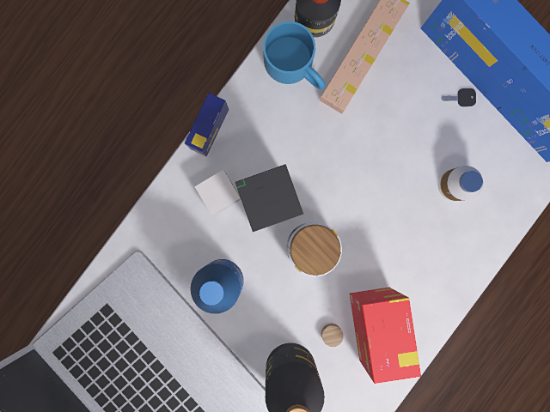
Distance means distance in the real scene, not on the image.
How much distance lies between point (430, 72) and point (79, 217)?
42.16 inches

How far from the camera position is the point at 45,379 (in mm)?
1040

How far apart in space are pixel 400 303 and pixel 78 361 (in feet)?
1.619

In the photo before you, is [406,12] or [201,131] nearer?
[201,131]

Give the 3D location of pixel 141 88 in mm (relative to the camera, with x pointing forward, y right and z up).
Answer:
(1855, -345, 303)

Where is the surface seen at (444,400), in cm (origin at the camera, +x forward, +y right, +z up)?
(184.1, 43.4, -49.8)

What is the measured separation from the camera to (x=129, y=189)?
1.849 metres

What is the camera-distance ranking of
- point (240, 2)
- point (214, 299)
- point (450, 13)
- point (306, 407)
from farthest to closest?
point (240, 2), point (450, 13), point (214, 299), point (306, 407)

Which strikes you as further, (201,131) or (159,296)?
(159,296)

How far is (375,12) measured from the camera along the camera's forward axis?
1.079 m

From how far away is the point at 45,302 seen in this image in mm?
1841

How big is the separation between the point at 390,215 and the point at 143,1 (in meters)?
1.066

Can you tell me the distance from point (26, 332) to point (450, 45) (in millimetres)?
1309

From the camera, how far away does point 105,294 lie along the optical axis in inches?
42.86

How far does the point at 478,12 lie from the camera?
91.9 cm

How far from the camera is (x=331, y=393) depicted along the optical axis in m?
1.099

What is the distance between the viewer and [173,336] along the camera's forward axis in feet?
3.569

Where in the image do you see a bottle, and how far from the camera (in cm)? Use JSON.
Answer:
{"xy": [216, 286], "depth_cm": 90.6}
